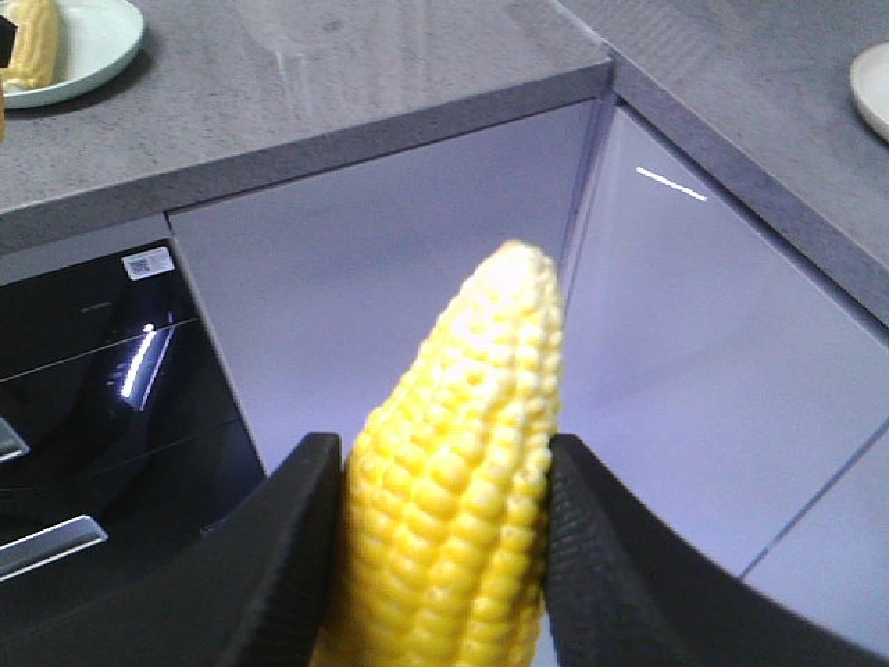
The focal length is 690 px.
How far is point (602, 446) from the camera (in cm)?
108.4
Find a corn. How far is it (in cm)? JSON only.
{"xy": [442, 527], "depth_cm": 10.2}
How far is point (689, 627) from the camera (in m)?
0.065
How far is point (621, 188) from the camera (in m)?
0.784
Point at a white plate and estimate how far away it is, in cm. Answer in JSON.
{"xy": [100, 31], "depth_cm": 71.9}
